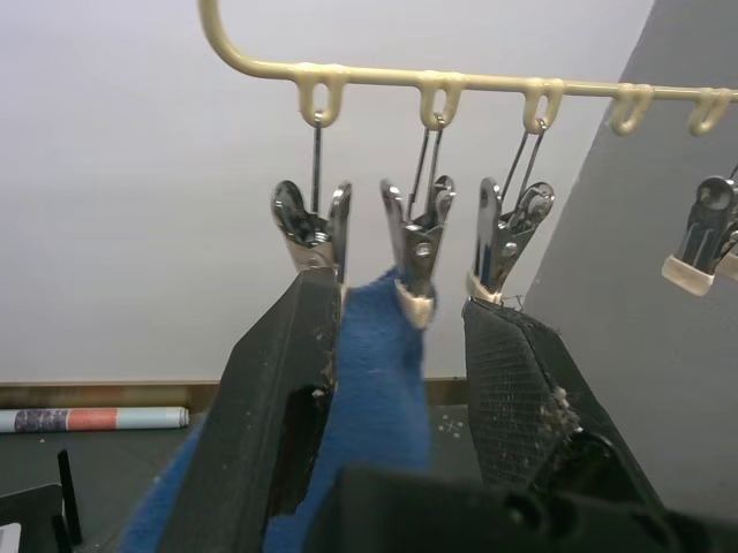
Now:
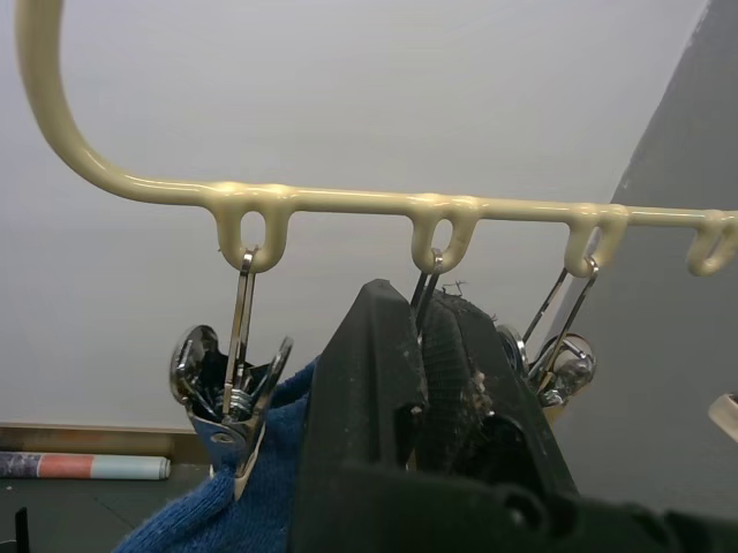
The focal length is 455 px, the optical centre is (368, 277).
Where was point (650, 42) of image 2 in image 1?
out of view
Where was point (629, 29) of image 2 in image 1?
out of view
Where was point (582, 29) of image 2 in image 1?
out of view
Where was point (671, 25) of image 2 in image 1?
out of view
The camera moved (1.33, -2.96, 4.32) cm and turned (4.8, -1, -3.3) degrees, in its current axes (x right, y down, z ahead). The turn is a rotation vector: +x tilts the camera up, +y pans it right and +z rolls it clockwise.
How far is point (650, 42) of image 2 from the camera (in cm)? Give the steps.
Match in image 1: out of view, so can't triangulate
Estimated depth ≈ 56.7 cm
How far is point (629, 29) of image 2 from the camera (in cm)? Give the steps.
Match in image 1: out of view, so can't triangulate
Estimated depth ≈ 55.7 cm
